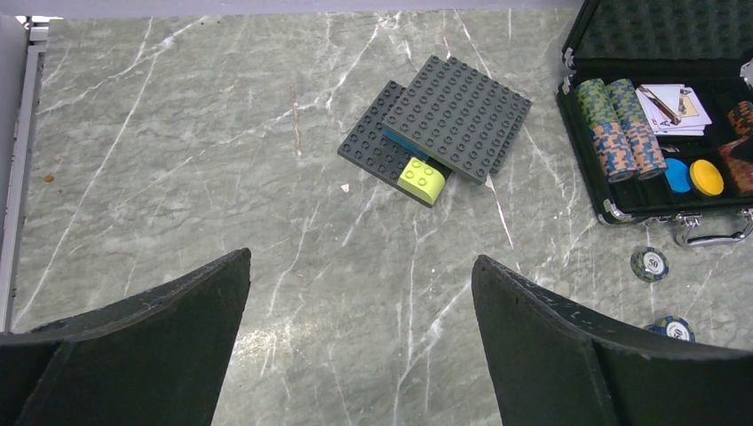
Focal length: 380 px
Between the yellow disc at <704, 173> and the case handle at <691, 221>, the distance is 90 mm.
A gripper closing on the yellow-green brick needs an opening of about 47 mm.
